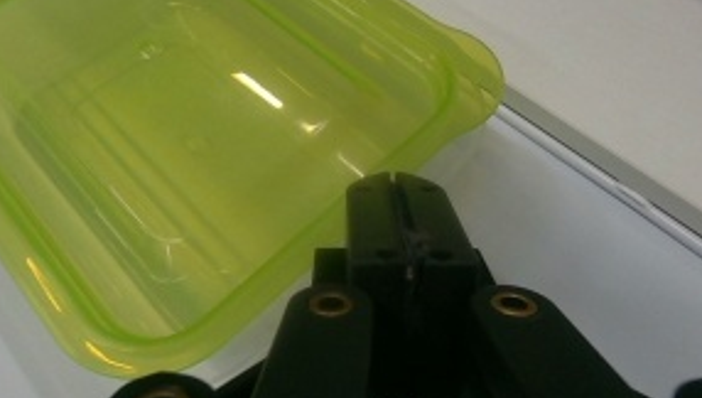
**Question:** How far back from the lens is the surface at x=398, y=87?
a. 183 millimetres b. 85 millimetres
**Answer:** a.

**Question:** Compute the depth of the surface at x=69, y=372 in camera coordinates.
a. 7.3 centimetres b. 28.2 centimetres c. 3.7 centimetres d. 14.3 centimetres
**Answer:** d.

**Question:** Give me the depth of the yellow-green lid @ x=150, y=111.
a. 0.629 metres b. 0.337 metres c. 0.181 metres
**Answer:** c.

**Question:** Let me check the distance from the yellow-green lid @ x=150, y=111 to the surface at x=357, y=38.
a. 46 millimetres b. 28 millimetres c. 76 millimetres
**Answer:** c.

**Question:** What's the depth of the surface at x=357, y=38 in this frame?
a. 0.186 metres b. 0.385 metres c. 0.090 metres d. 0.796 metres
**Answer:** a.

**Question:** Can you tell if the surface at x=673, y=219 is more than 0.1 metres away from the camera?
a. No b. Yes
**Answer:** b.

